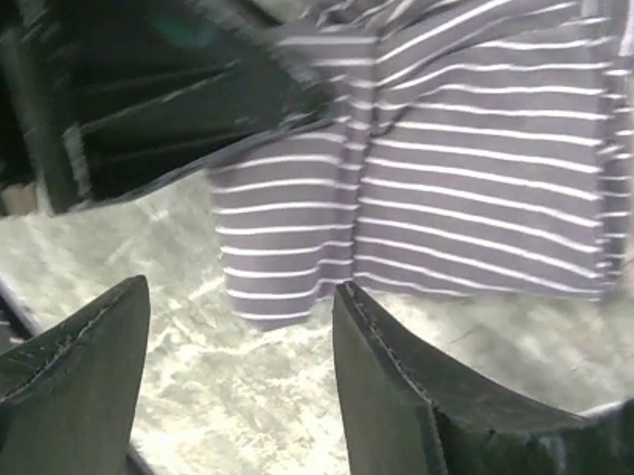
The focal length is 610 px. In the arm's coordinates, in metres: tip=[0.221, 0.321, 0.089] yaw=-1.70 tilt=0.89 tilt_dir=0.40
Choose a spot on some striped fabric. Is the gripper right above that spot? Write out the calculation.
Striped fabric: at (470, 168)
Going straight down, the gripper lands at: (342, 254)
Error right in the image ~ 0.039 m
Error up in the image ~ 0.029 m
Image right, in the arm's axes = (cos(yaw), sin(yaw)) = (cos(-1.70), sin(-1.70)) = (-0.129, -0.992)
Image up, in the arm's axes = (-sin(yaw), cos(yaw)) = (0.992, -0.129)
Move = error right * image right + error up * image up = 0.039 * (-0.129, -0.992) + 0.029 * (0.992, -0.129) = (0.024, -0.042) m
Target = tip + move = (0.221, 0.321) + (0.024, -0.042) = (0.245, 0.279) m
Length of the move = sqrt(0.024**2 + (-0.042)**2) = 0.048 m
Lined up (within 0.02 m)? 0.048 >= 0.02, so no
